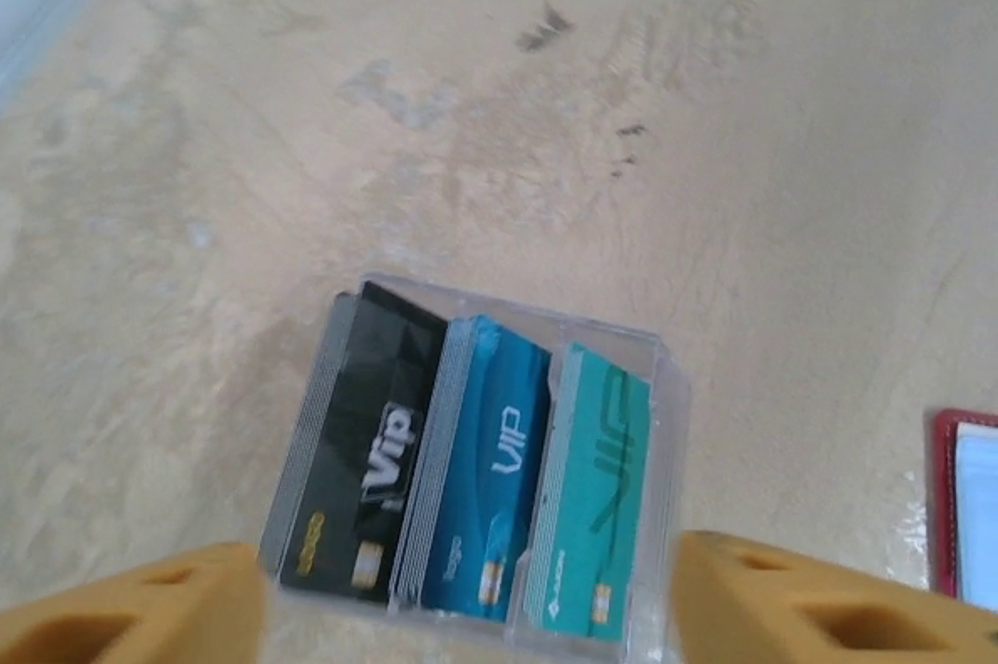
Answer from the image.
Prompt: Trimming one side off the image so that the part of the card holder seen at (x=945, y=498) is cut out, which side goes, the right or left?
Response: right

Prompt: To slide the stand seen at (x=661, y=413) to the horizontal centre of the photo, which way should it move, right or left?
Response: left

